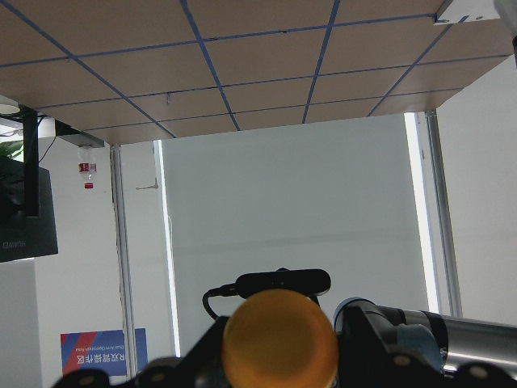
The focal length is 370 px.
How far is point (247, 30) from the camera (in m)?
0.668
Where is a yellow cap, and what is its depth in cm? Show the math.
Location: (279, 339)
Edges: (223, 338), (336, 338)
Apparent size = 336 − 223 = 113 px
True size ≈ 3.8 cm
Depth = focal length × true size / apparent size = 370 × 3.8 / 113 = 12.4 cm
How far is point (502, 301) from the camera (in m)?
2.509
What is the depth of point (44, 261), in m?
2.611
